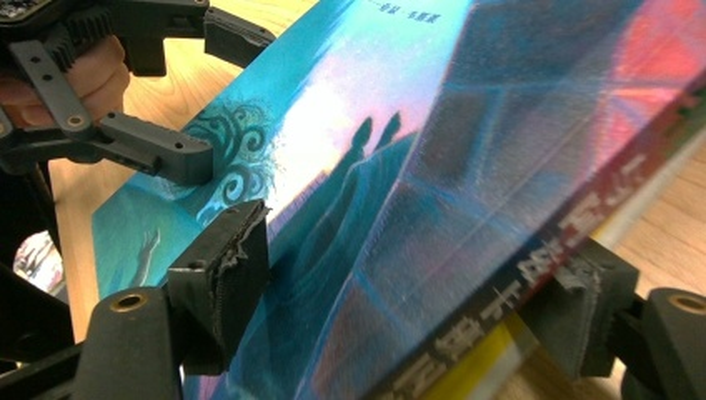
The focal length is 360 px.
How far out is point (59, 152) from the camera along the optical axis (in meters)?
0.13

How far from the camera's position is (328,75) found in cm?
14.7

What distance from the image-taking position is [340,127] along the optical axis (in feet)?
0.42

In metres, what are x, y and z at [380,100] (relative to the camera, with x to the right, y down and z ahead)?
(0.010, -0.035, 0.126)

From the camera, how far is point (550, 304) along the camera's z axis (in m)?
0.07

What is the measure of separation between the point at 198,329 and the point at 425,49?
11.3 cm

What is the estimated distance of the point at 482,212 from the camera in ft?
0.28

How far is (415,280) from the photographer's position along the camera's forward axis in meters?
0.07

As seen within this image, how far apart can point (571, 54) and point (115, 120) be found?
154 mm

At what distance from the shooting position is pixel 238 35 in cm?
18.3

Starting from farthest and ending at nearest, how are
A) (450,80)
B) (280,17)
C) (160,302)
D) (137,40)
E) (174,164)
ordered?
(280,17)
(137,40)
(174,164)
(450,80)
(160,302)

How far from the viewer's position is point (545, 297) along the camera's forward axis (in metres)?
0.07

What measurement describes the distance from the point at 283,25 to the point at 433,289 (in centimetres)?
23.3

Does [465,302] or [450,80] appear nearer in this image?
[465,302]

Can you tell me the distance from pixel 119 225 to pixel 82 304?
7.6 centimetres

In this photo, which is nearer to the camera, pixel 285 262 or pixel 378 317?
pixel 378 317

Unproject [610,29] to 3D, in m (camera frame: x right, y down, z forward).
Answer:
(0.067, -0.044, 0.093)
